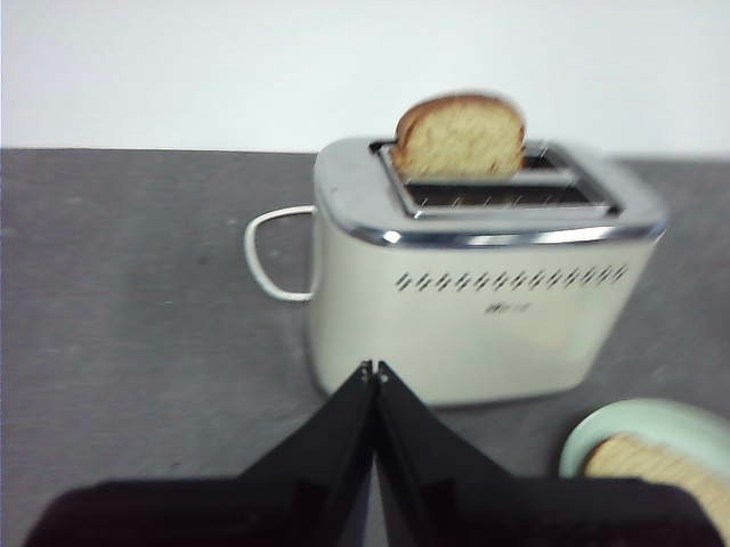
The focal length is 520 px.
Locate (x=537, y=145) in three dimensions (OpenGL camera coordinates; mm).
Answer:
(142, 112, -450)

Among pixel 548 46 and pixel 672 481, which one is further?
pixel 548 46

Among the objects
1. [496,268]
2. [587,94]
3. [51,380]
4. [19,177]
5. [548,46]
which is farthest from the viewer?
[587,94]

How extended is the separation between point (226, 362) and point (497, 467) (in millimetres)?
409

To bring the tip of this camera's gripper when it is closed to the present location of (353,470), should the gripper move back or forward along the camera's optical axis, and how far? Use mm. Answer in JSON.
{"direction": "back", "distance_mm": 41}

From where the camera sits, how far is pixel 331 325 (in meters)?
0.383

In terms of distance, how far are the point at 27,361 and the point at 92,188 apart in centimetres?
30.1

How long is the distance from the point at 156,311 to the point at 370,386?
44.0cm

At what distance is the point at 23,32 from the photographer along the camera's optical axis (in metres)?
0.645

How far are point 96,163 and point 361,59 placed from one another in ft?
1.296

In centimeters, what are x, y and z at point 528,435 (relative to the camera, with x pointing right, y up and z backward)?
(12.9, -13.5, -43.4)

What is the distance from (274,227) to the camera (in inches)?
25.29

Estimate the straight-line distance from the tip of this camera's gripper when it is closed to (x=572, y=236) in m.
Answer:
0.250

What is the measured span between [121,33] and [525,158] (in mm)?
550

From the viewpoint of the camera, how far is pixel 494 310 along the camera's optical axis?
14.31 inches

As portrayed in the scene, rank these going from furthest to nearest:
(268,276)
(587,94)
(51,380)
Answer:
(587,94), (268,276), (51,380)

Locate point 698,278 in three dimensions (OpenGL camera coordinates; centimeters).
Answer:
(39.8, -0.5, -63.9)

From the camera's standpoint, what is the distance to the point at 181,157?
75.9 cm

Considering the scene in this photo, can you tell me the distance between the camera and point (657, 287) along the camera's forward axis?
615 millimetres

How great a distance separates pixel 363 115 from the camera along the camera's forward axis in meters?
0.791

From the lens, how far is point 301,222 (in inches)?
25.84

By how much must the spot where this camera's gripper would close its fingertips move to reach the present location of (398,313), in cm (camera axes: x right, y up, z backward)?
(1.7, 0.0, -22.0)

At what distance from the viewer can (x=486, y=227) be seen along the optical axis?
1.096 feet

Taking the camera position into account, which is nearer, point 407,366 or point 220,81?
point 407,366

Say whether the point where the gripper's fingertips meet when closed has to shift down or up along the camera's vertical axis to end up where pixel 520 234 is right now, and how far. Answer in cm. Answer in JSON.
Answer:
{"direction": "up", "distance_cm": 5.3}

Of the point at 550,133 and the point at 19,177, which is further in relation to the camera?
the point at 550,133

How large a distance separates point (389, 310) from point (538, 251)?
0.105 m
